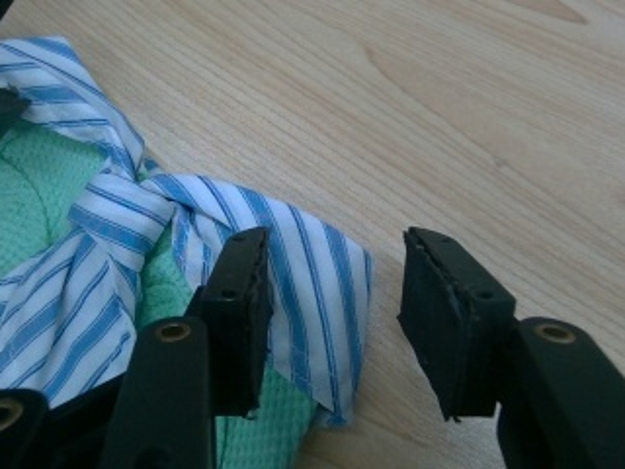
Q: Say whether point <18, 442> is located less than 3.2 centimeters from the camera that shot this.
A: no
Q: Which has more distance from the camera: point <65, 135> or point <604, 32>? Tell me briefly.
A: Looks like point <604, 32>.
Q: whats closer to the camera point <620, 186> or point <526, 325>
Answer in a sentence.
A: I'd say point <526, 325>.
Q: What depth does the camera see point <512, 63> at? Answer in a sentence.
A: That's 14.0 centimeters.
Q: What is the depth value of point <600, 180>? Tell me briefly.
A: Depth: 12.8 centimeters.
